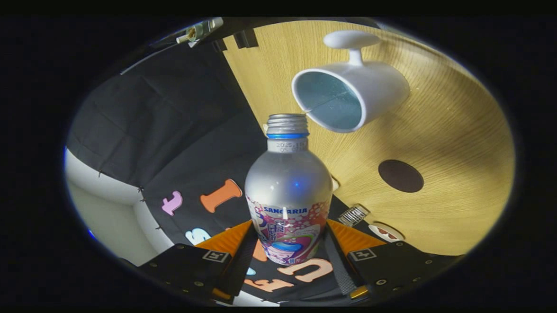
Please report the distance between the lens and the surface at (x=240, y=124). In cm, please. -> 84.2 cm
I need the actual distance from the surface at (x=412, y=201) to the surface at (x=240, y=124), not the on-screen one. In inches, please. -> 33.4 in
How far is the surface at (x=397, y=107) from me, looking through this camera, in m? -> 0.125 m
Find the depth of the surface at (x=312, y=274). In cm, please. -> 53.0 cm
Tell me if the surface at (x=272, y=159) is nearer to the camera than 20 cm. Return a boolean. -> True
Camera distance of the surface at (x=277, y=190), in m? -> 0.089 m
